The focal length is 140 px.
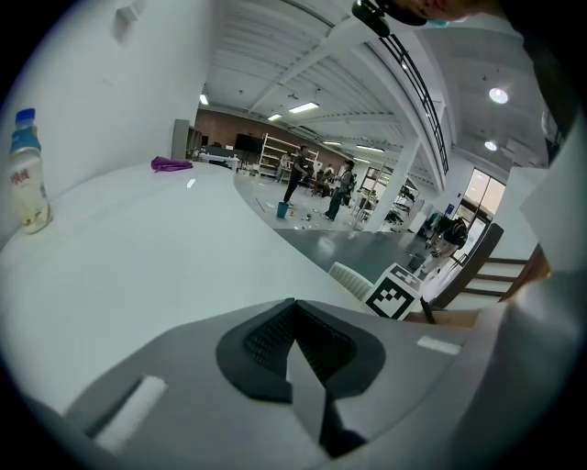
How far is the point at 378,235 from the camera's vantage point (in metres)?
3.097

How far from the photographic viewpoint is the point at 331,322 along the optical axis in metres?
0.071

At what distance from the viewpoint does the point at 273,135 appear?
4.851 m

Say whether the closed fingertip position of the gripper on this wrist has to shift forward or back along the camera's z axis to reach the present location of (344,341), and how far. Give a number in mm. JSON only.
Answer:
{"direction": "back", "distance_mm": 52}

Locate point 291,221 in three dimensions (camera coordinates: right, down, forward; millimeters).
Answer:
(-16, -218, 2803)

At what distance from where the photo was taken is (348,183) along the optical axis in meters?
3.263

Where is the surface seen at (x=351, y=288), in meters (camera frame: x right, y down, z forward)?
(0.156, 0.148, 0.331)

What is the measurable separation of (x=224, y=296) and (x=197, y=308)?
0.028 meters

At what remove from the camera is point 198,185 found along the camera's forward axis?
0.342 meters

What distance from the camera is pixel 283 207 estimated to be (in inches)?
108.04

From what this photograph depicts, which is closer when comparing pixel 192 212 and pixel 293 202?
pixel 192 212

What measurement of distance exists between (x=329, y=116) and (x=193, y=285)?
4.901 meters

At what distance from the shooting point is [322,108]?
3.017 meters

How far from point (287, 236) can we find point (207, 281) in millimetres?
1756

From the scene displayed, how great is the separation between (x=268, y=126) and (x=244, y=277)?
6.256 m

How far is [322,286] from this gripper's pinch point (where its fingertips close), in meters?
0.078

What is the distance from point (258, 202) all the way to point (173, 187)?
2.986 m

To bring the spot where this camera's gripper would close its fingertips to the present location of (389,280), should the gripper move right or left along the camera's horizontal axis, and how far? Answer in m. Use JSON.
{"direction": "right", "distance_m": 0.140}

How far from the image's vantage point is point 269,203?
3.320m

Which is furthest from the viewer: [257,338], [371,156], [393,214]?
[371,156]

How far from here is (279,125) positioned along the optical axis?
15.385 ft

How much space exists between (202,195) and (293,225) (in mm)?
2403

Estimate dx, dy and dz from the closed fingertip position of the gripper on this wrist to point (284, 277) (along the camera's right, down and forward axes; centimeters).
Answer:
(-1.7, 0.5, 6.2)

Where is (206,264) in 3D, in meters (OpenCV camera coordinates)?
(-0.101, 0.039, 0.147)

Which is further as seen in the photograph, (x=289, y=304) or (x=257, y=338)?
(x=289, y=304)

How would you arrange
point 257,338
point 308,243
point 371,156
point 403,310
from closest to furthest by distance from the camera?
point 257,338 → point 403,310 → point 308,243 → point 371,156

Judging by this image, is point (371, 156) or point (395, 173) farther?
point (371, 156)
